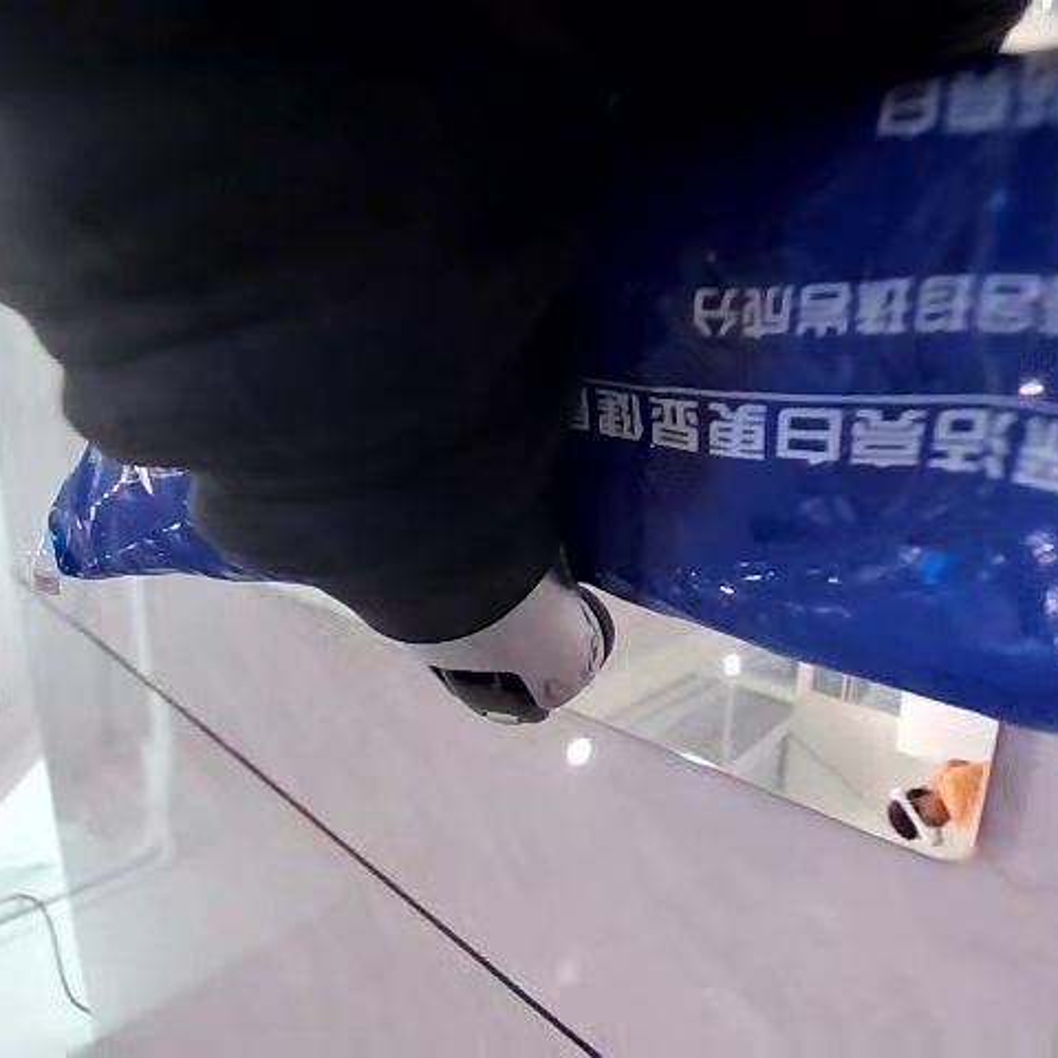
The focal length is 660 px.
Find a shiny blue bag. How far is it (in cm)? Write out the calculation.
Position in the image: (920, 417)
Opposite edges: (915, 84), (915, 691)
Size in the image = 691 - 84 = 607 px
True size ≈ 5.1 cm
Distance from the camera = focal length · true size / size in the image = 660 · 5.1 / 607 = 5.5 cm
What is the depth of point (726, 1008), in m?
0.290
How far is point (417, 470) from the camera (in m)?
0.061
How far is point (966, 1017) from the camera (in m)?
0.223
